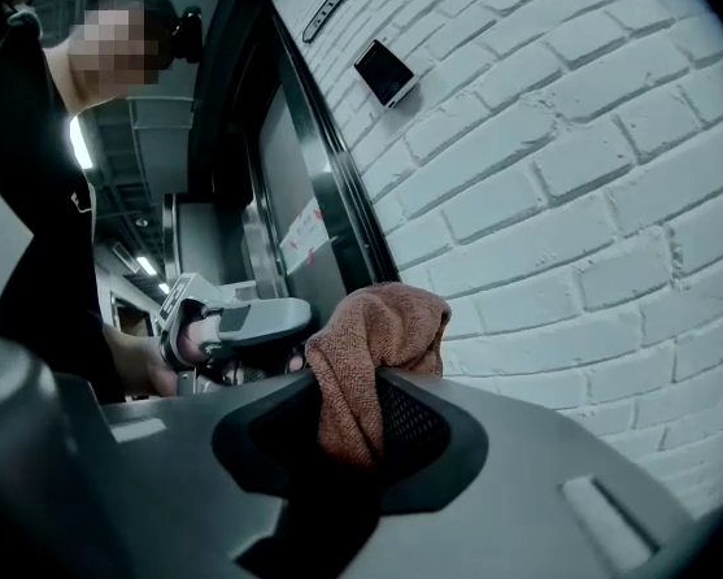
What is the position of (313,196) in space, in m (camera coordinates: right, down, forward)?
(-0.207, -0.400, 0.774)

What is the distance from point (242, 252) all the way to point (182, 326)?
2.07 metres

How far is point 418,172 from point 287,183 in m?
0.93

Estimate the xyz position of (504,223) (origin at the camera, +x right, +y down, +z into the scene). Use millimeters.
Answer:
(170, -75, 195)

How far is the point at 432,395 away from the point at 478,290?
0.21m

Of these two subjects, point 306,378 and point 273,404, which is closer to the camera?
point 273,404

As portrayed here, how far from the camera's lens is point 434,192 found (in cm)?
24.6

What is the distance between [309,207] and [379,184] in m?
0.60

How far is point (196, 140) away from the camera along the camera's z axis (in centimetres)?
152.0

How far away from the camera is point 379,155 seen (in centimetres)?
28.9

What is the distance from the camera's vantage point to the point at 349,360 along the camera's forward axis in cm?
9.2

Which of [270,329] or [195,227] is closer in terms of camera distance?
[270,329]

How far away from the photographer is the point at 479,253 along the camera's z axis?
22.5 cm

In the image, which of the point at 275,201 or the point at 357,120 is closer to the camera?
the point at 357,120

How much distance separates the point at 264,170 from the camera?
1.18 metres

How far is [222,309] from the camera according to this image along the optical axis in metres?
0.14

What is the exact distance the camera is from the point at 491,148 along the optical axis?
0.18m

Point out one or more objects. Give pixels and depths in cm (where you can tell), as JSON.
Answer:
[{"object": "reddish-brown cloth", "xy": [377, 352], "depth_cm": 10.3}, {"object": "small panel", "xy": [386, 70]}]
